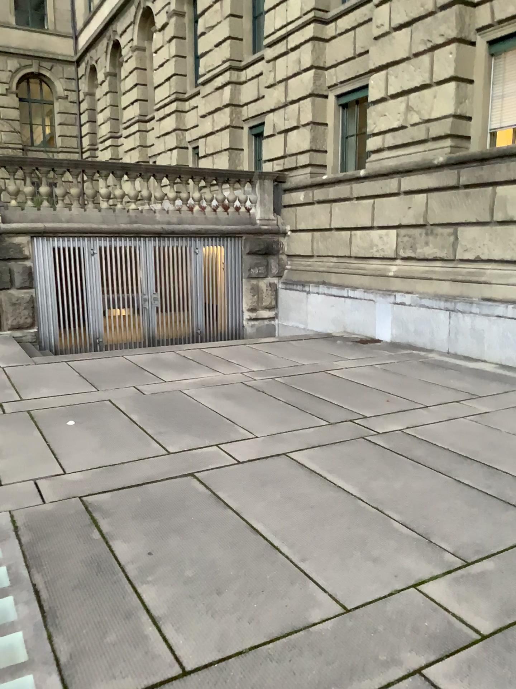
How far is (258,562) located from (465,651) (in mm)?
991

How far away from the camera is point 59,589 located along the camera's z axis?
2531 millimetres

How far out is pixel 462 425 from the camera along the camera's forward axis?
15.6 ft

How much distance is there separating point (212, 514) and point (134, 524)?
44cm

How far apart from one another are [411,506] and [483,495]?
500 mm

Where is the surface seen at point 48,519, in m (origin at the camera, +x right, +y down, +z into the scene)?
(-1.15, 1.01, 3.15)

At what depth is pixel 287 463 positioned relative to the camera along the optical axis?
4.04m

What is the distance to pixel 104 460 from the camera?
158 inches

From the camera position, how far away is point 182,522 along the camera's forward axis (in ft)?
10.4

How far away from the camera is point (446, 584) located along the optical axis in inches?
102

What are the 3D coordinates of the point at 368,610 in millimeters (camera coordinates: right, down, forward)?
(469, 1154, 2406)

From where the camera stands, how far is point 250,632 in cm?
227

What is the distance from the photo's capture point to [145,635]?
225 cm

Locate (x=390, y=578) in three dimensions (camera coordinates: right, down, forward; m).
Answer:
(0.61, 1.12, 2.63)

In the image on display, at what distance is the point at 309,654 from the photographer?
215 centimetres

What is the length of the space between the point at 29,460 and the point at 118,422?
936mm
